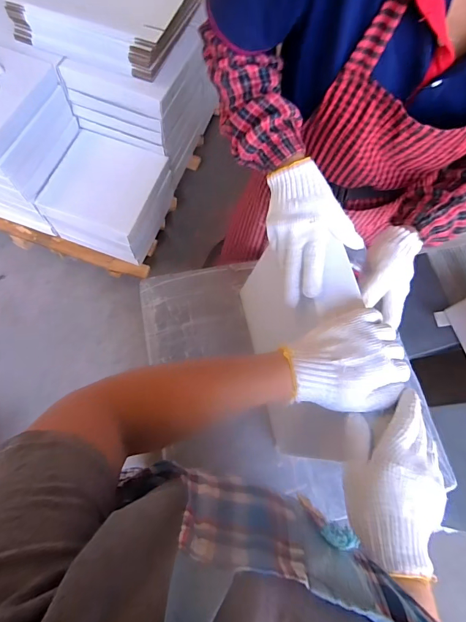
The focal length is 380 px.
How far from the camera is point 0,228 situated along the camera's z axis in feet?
4.316

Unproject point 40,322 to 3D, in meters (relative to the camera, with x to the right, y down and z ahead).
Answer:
(-0.678, 0.035, 1.293)

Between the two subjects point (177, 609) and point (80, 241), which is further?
point (80, 241)

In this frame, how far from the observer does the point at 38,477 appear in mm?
218

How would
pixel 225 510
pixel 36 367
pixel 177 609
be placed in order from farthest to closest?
pixel 36 367 > pixel 225 510 > pixel 177 609

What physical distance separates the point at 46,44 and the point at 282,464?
1.227m

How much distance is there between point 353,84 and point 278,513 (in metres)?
0.419

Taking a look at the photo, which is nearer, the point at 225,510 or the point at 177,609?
the point at 177,609

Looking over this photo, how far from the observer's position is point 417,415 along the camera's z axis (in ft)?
1.297

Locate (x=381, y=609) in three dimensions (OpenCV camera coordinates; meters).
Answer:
(0.084, 0.168, 0.237)

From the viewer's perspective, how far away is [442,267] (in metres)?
1.027

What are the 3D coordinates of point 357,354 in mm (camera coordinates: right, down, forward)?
(126, 42, 399)

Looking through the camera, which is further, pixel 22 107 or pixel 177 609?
pixel 22 107

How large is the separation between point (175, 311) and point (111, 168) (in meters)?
0.665

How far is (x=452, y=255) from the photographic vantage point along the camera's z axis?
1.037 m

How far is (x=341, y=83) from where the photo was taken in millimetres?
407

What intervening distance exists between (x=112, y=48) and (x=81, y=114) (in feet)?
0.873

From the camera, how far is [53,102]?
3.373ft

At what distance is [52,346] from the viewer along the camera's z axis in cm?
127.8

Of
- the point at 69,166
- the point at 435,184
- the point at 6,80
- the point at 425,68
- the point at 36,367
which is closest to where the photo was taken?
the point at 425,68

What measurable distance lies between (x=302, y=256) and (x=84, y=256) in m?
1.051

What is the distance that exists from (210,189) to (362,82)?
1102 mm

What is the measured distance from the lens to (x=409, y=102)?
0.418 m
